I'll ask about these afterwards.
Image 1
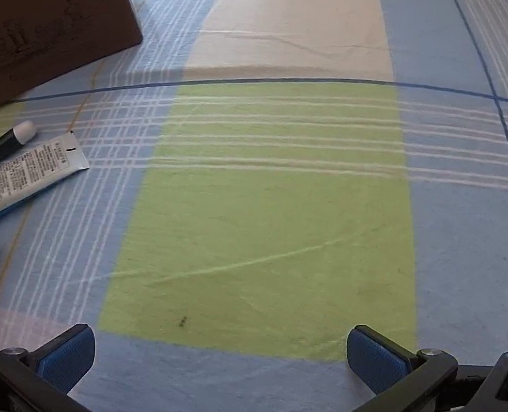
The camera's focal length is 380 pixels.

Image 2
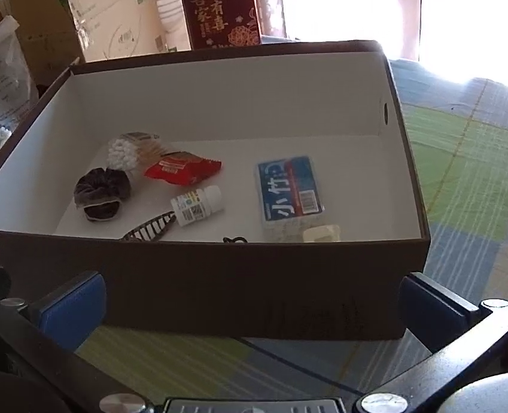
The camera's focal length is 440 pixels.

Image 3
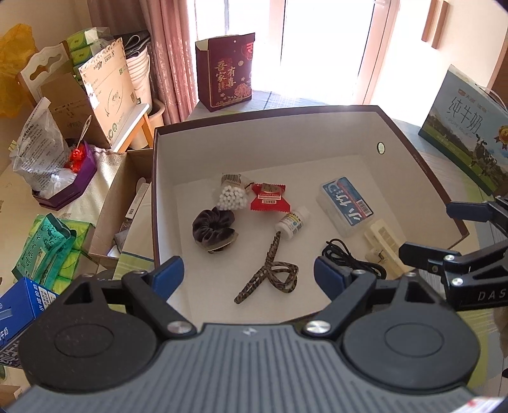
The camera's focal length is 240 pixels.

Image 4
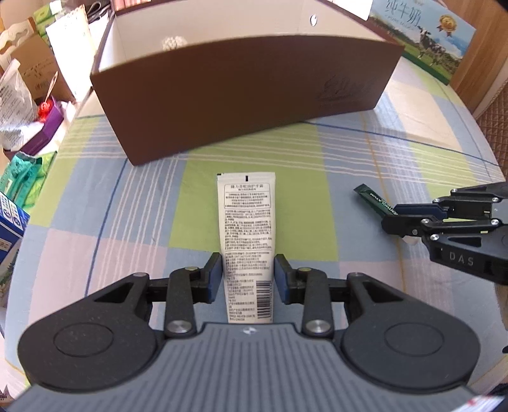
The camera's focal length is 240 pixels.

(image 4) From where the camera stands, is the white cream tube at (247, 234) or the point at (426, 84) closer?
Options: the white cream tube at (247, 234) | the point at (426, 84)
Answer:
the white cream tube at (247, 234)
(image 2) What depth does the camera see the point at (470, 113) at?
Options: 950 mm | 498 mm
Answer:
498 mm
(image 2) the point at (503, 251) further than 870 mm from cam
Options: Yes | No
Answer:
No
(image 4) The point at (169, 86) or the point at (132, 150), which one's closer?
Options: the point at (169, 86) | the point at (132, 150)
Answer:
the point at (169, 86)
